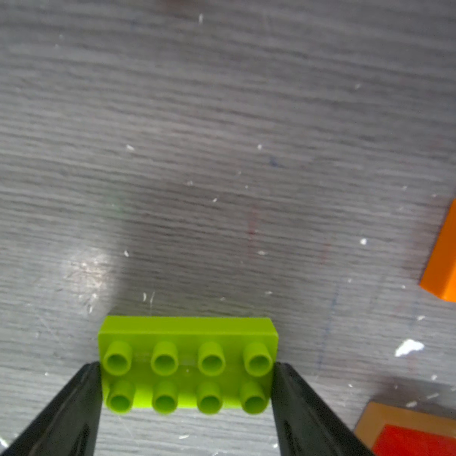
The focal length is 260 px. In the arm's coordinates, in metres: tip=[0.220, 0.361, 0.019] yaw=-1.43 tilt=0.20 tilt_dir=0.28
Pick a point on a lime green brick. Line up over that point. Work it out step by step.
Lime green brick: at (187, 354)
Spot straight below the gripper: (196, 374)
Gap right in the image ≈ -0.003 m
Gap up in the image ≈ 0.012 m
Image right, in the arm's axes = (cos(yaw), sin(yaw)) = (cos(-1.43), sin(-1.43)) = (0.140, -0.990)
Image up, in the arm's axes = (-sin(yaw), cos(yaw)) = (0.990, 0.140)
Move = gap right × image right + gap up × image up = -0.003 × (0.140, -0.990) + 0.012 × (0.990, 0.140) = (0.011, 0.005) m
Target = tip + move = (0.220, 0.361) + (0.011, 0.005) = (0.231, 0.366) m
Length of the move = √(0.011² + 0.005²) = 0.012 m
Lined up before the move (within 0.02 m)? 0.012 < 0.02, so yes
